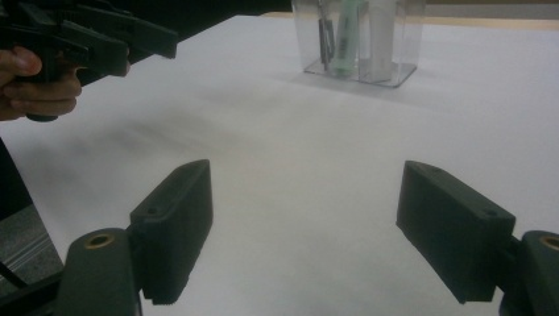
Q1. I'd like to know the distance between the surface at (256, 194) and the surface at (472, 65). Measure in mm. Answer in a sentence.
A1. As the crow flies, the surface at (256, 194) to the surface at (472, 65) is 273 mm.

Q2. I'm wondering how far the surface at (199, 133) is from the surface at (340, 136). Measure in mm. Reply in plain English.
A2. Straight-line distance, the surface at (340, 136) to the surface at (199, 133): 149 mm.

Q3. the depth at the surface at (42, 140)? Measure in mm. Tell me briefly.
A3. The depth of the surface at (42, 140) is 364 mm.

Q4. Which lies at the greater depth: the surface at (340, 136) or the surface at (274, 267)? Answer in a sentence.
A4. Seen from the camera, of the surface at (340, 136) and the surface at (274, 267) the further one is the surface at (340, 136).

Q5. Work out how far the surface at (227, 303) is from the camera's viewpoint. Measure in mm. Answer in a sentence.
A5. The estimated depth of the surface at (227, 303) from the camera is 163 mm.

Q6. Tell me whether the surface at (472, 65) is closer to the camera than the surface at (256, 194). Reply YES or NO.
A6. NO

